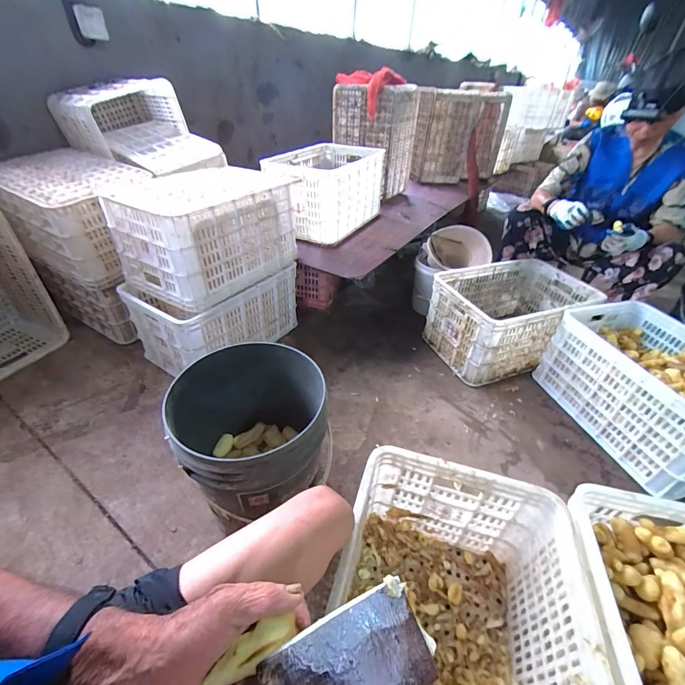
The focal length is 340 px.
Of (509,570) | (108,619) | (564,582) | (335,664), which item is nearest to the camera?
(335,664)

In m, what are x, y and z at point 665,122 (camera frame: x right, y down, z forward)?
(1.024, -0.699, 1.078)

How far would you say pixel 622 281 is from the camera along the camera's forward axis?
4.213 ft

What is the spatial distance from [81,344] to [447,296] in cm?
144.1

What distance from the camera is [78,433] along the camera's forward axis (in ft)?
3.35

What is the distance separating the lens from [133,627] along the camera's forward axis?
0.26 metres

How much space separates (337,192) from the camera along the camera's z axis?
1.37 meters

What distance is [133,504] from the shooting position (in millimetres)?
856

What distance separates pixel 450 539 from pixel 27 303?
165.5 centimetres

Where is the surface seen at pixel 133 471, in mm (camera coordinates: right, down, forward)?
(-568, 350, 924)

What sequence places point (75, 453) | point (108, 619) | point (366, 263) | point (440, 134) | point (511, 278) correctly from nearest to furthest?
point (108, 619), point (75, 453), point (366, 263), point (511, 278), point (440, 134)

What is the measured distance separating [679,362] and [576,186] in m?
0.79

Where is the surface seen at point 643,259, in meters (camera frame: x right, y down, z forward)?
(1.058, -0.293, 1.194)

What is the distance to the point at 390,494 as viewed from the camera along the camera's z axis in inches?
29.50

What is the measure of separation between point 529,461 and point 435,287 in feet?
2.22

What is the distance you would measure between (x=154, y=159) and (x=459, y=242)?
1.28 m

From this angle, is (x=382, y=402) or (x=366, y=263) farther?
(x=366, y=263)

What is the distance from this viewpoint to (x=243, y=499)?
25.19 inches

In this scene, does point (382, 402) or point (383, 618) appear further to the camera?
point (382, 402)

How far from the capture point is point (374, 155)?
1600 millimetres

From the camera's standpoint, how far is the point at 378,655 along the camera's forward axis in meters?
0.23

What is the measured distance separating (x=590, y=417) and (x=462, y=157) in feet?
6.98

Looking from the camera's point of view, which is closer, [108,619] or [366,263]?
[108,619]
